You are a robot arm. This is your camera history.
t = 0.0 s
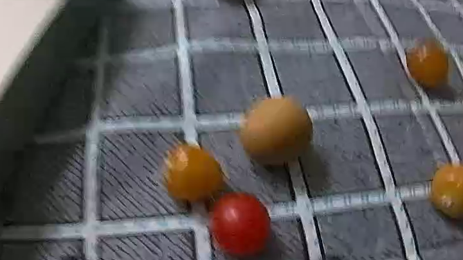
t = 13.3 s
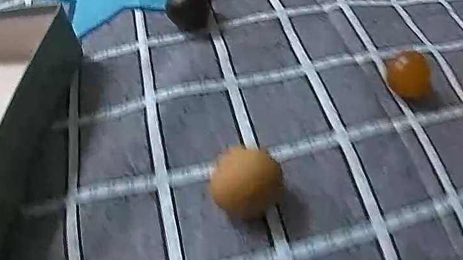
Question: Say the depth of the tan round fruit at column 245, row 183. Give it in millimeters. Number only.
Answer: 136

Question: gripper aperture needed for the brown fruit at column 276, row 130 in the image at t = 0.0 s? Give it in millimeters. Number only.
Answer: 27

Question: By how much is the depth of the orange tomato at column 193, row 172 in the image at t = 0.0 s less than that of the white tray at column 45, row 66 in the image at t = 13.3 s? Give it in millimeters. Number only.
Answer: 37

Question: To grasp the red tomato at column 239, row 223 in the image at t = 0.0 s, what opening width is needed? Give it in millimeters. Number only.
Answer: 19

